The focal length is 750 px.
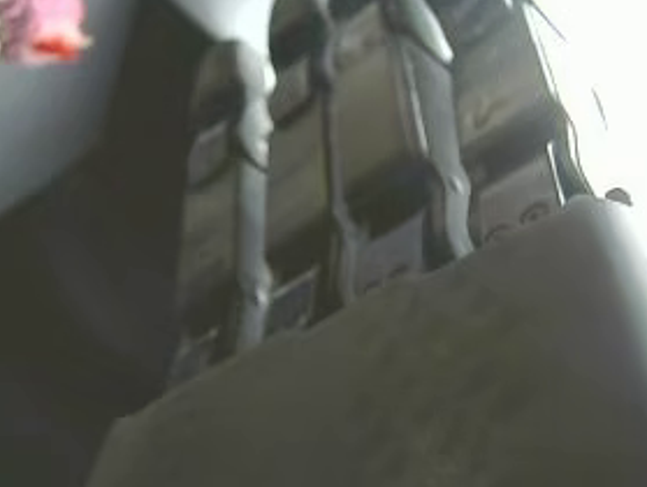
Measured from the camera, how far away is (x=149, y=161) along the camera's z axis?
791 millimetres

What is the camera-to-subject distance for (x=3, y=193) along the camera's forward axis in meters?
0.704

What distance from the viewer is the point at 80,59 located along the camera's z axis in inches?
23.56

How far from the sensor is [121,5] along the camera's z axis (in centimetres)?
57.8

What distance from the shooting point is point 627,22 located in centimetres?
41.3

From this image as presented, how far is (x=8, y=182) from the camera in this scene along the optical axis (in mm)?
691
